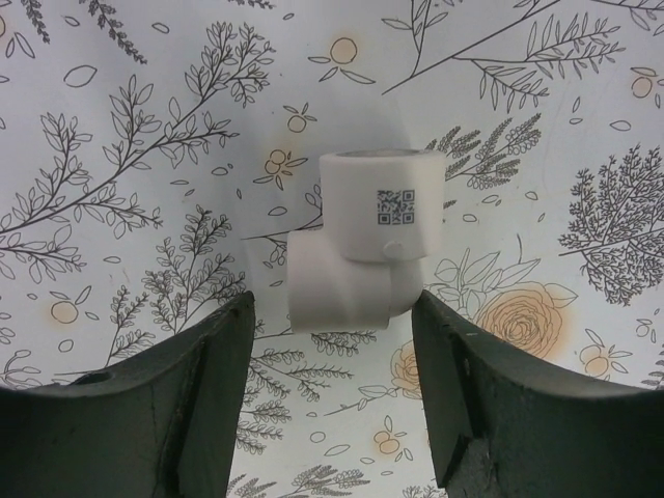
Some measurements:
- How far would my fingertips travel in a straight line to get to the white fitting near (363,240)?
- 4.0 cm in a straight line.
